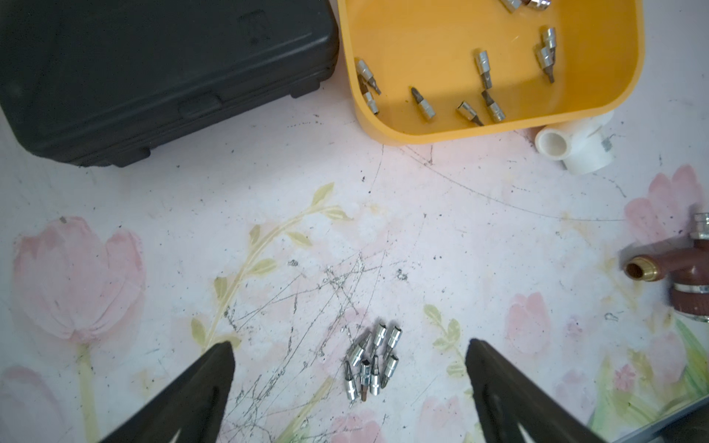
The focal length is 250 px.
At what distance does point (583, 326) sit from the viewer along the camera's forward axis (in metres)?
0.28

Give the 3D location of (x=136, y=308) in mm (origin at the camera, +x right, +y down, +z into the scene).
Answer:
(-198, 81, 231)

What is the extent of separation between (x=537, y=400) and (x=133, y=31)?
0.881 ft

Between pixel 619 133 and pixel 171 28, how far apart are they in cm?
43.3

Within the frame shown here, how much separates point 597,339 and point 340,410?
0.30 m

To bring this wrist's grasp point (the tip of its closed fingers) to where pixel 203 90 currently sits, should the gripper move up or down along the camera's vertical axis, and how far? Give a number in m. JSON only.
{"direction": "up", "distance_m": 0.133}

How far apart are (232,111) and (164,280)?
159 mm

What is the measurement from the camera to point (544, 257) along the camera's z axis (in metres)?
0.27

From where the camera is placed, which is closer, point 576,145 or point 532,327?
point 576,145

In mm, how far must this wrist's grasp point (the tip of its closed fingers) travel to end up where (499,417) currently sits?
52

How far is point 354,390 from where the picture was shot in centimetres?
24.8

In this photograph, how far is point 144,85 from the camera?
0.17m

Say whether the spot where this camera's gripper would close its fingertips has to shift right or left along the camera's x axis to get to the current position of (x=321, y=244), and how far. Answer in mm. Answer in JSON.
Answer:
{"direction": "left", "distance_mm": 28}

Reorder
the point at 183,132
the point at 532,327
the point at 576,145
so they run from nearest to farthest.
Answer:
the point at 183,132
the point at 576,145
the point at 532,327

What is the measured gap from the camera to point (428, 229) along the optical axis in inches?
10.11

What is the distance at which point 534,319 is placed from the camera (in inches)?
10.72

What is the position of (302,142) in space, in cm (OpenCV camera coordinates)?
(-4.6, -6.7, 24.1)

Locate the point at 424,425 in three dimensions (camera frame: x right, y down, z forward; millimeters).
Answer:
(79, 208, 264)

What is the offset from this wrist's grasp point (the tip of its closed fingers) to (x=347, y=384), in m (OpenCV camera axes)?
(-0.002, 0.108, 0.154)

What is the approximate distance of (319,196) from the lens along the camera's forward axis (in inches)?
9.62

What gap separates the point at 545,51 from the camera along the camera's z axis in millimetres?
249

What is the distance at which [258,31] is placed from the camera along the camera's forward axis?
0.565ft

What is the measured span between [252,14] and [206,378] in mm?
202

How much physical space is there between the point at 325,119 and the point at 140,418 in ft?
0.74

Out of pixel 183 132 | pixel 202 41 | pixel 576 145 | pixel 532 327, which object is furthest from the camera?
pixel 532 327
